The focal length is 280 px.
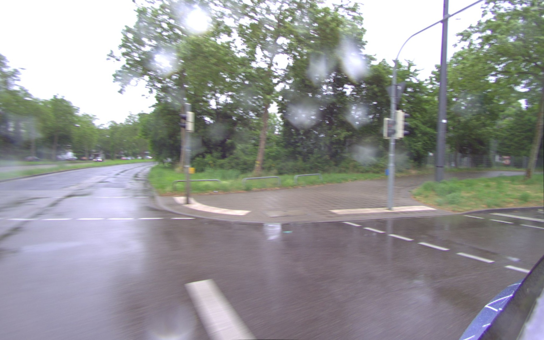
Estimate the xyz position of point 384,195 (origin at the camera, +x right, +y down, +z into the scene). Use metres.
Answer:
(4.79, 1.12, 11.59)

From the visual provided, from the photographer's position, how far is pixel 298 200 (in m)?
9.98

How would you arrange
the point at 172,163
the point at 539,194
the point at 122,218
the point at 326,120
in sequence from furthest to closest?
the point at 172,163
the point at 326,120
the point at 539,194
the point at 122,218

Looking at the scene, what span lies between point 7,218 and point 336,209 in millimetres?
8363

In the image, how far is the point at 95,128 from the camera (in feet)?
258

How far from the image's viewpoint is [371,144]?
1115 inches

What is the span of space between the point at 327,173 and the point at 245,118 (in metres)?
13.7

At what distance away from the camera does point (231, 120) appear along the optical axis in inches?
1162

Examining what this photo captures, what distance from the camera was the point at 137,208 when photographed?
27.5 ft

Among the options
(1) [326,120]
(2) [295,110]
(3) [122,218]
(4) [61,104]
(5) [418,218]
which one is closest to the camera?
(3) [122,218]

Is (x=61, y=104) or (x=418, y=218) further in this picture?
(x=61, y=104)

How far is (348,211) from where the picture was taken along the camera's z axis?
8442 mm

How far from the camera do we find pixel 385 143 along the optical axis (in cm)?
2220

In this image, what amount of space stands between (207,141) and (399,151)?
17.6 m

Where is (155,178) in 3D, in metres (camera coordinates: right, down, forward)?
(-5.65, 0.57, 14.08)

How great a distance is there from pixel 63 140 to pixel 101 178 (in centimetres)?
5535

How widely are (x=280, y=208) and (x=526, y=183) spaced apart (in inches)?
580

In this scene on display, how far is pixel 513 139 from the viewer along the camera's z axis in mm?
32841

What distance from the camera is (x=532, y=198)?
11.0 m

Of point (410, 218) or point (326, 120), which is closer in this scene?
point (410, 218)

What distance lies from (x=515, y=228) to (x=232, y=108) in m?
24.1

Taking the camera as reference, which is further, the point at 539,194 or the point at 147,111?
the point at 147,111

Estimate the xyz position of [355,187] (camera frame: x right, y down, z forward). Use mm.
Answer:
(4181, 975, 13545)
